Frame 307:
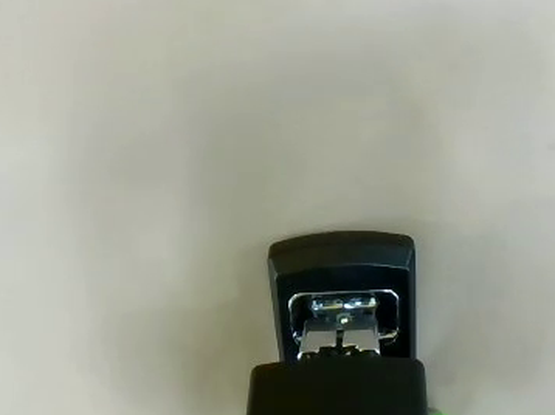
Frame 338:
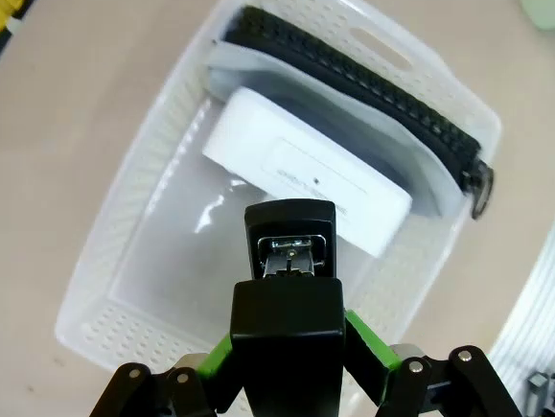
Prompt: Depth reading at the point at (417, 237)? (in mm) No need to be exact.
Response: 252

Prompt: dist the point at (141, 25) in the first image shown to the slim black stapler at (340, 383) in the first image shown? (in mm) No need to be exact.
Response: 88

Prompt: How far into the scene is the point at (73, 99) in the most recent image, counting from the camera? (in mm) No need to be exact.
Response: 249

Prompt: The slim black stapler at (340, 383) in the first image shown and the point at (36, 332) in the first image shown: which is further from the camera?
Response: point at (36, 332) in the first image shown

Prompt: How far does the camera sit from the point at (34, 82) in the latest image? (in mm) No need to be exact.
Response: 241

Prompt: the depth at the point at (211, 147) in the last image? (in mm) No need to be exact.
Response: 207

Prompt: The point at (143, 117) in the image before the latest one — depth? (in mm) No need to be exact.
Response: 126

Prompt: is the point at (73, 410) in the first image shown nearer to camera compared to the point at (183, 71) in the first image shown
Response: no

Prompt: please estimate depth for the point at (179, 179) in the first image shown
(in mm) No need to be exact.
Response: 129

